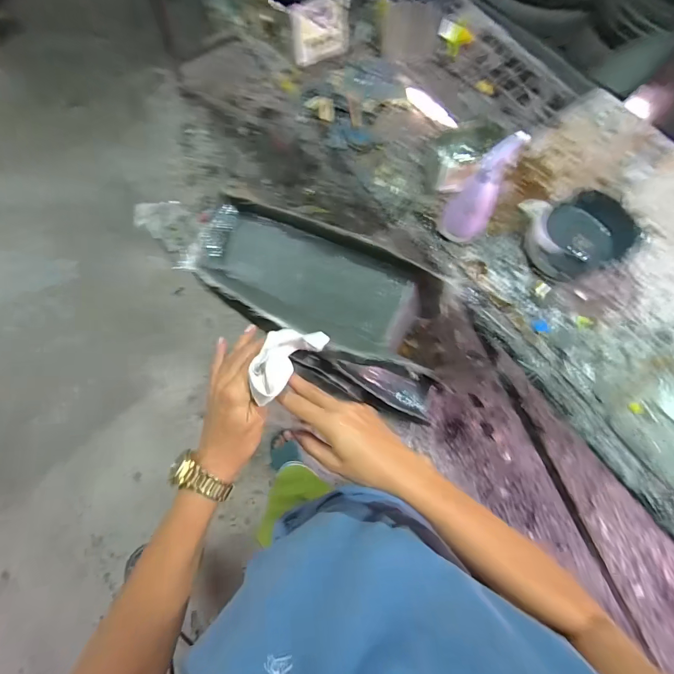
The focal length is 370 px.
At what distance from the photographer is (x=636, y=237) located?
66.2 cm

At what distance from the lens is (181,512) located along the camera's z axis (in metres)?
0.347

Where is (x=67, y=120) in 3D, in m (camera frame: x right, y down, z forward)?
(-1.389, -1.112, 1.878)

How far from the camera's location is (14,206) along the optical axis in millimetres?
1762

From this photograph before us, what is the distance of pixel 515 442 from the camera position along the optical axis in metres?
1.326

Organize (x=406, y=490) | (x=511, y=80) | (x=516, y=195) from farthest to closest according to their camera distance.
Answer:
(x=511, y=80) > (x=516, y=195) > (x=406, y=490)

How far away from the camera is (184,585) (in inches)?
13.14

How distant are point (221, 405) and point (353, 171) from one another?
2.293ft

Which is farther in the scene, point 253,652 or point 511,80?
point 511,80

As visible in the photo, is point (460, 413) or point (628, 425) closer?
point (628, 425)

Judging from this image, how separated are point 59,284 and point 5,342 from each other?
1.057 feet

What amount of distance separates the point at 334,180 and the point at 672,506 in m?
1.473

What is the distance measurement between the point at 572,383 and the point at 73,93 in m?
2.551

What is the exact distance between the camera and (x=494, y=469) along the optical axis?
4.346 ft

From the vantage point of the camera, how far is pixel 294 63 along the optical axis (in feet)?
3.053

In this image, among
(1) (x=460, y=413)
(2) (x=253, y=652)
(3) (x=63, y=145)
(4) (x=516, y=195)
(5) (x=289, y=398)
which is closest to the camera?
(2) (x=253, y=652)

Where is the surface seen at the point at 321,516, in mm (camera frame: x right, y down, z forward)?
(-18, 213, 433)

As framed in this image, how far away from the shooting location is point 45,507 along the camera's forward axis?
1.373 m

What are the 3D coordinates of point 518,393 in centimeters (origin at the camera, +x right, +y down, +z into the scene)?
(37.3, 11.6, 75.1)

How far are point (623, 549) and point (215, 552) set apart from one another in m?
1.384

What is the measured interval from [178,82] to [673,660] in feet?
9.927

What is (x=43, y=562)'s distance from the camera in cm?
131.3

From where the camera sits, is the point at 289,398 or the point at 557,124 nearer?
the point at 289,398
